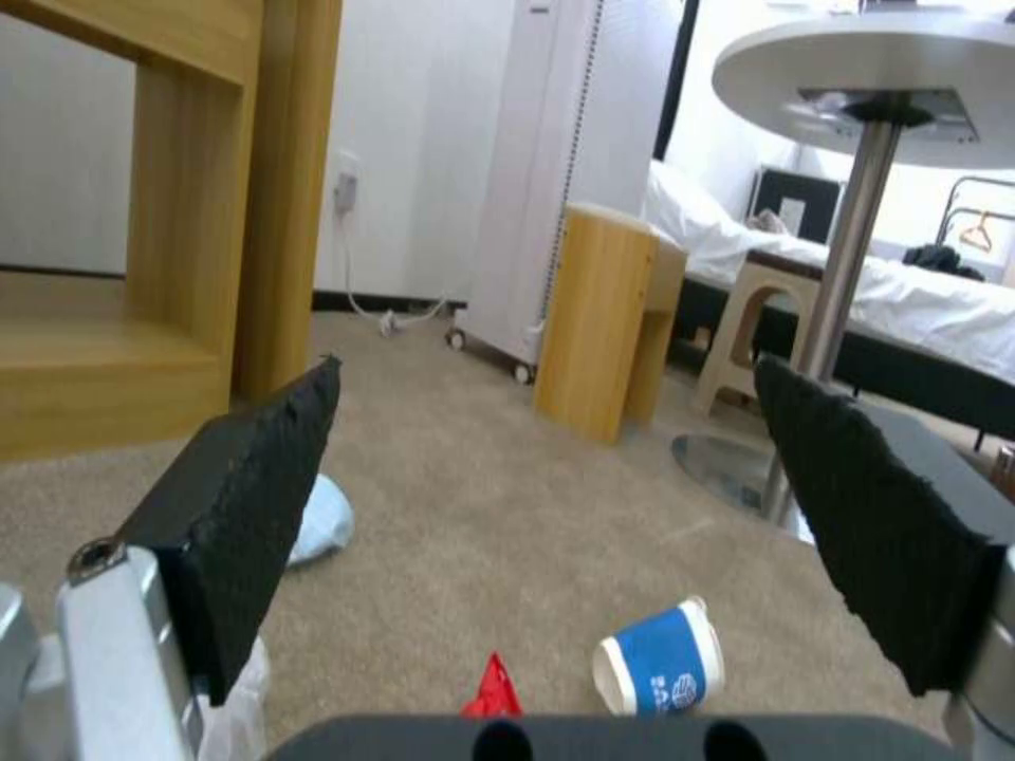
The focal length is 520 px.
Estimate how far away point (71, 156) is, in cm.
105.3
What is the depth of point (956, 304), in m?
1.983
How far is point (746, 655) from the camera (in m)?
0.684
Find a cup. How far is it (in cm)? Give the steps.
Pixel: (662, 661)
Opposite edges: (599, 695), (718, 640)
Size in pixels = sqrt((718 - 599)**2 + (695 - 640)**2) = 131 px
Actual size ~ 13.4 cm
Depth = focal length * actual size / size in pixels = 520 * 13.4 / 131 = 53.2 cm
